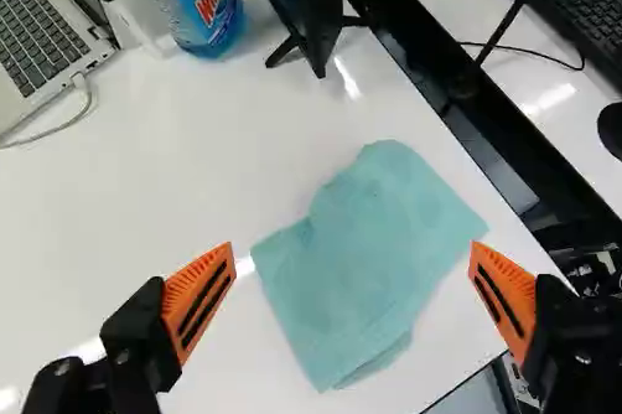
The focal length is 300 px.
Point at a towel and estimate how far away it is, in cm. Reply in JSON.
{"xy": [353, 272], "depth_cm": 30.0}
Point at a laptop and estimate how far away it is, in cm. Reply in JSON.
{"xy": [26, 29], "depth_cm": 40.7}
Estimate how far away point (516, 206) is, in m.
0.37
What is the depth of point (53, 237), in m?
0.33
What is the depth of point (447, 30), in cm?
41.1
